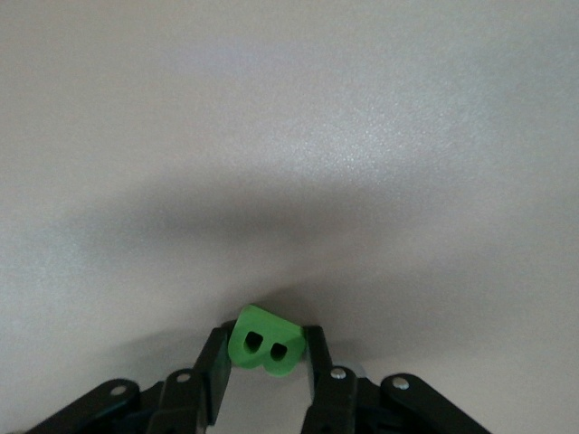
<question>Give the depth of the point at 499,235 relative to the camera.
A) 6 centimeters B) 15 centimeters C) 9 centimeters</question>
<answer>B</answer>
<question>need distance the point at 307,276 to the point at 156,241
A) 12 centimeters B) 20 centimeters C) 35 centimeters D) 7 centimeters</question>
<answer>D</answer>
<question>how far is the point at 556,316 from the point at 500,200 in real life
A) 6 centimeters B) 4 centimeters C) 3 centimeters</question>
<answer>A</answer>
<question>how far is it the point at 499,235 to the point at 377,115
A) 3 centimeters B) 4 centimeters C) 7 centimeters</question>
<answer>C</answer>
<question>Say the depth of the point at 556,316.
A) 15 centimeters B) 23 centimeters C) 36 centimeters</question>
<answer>A</answer>
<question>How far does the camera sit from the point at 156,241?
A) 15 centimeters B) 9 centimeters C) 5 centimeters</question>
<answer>A</answer>
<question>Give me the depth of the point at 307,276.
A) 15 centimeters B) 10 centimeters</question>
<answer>A</answer>
